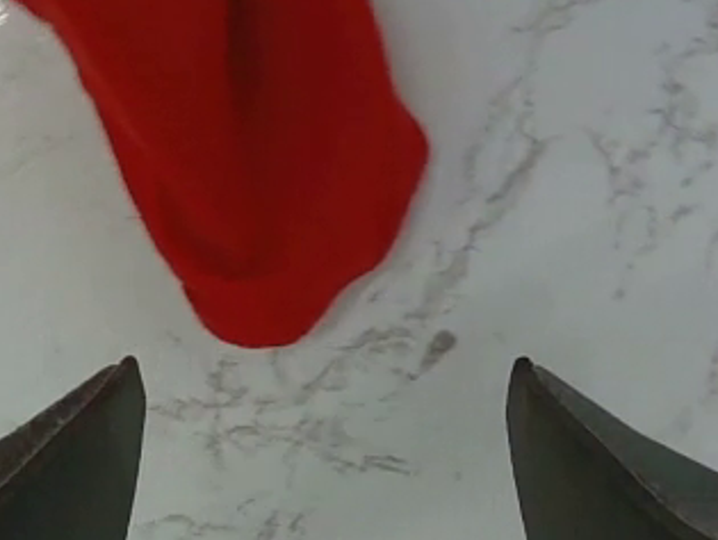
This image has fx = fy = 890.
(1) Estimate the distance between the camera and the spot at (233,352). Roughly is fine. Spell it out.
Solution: Twenty-seven centimetres.
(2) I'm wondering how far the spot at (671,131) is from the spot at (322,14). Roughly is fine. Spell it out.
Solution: Twelve centimetres.
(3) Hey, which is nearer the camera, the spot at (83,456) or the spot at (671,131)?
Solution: The spot at (83,456).
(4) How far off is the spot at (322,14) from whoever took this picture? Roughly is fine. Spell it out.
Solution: Twenty-five centimetres.
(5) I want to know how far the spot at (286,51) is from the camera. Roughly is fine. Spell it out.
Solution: Twenty-five centimetres.
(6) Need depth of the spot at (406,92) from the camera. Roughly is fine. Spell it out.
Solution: Twenty-seven centimetres.
